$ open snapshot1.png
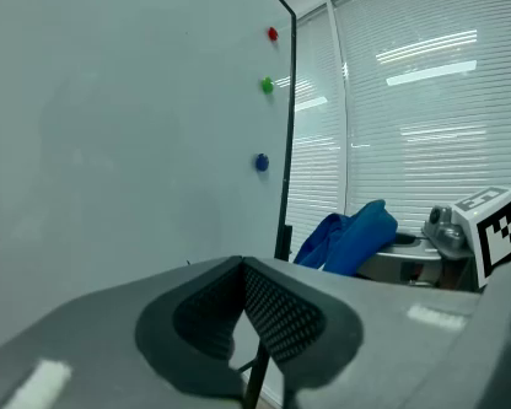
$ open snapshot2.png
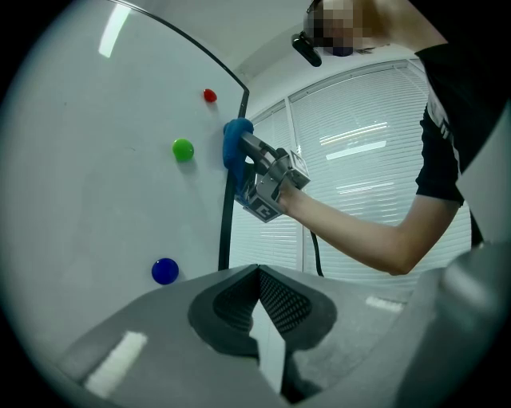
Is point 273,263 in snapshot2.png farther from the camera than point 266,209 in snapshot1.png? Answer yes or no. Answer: yes
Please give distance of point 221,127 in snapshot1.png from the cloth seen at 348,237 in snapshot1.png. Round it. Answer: about 9 inches
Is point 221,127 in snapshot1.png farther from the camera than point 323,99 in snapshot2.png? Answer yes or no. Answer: no
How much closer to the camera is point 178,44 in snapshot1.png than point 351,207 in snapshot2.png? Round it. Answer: 9 inches
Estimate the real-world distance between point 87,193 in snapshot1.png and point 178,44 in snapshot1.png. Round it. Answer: about 8 inches
